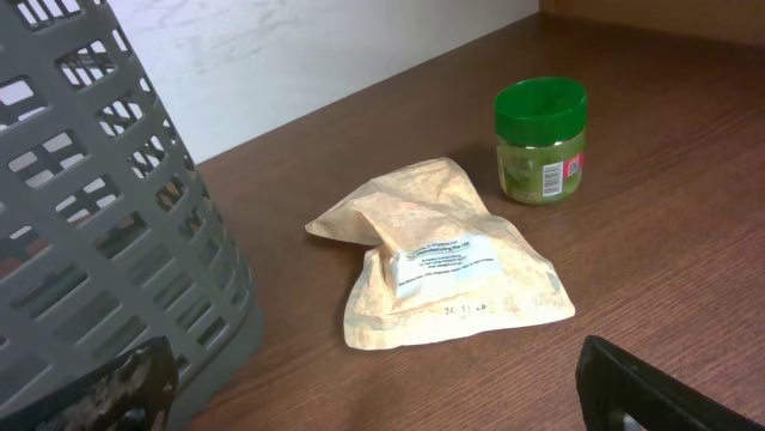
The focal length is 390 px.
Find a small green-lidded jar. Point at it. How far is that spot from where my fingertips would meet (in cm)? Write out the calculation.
Where the fingertips would meet: pixel (378, 357), depth ≈ 9.5 cm
Small green-lidded jar: pixel (540, 105), depth ≈ 29.9 cm
Forward = object depth - fingertip depth = 29.9 - 9.5 = 20.4 cm
Right of the fingertips ≈ 12.6 cm
Down from the fingertips ≈ -11.9 cm
Total distance = √(forward² + right² + down²) = √(20.4² + 12.6² + (-11.9)²) = 26.8 cm
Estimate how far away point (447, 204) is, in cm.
32.6
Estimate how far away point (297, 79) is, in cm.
57.9
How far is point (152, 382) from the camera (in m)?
0.08
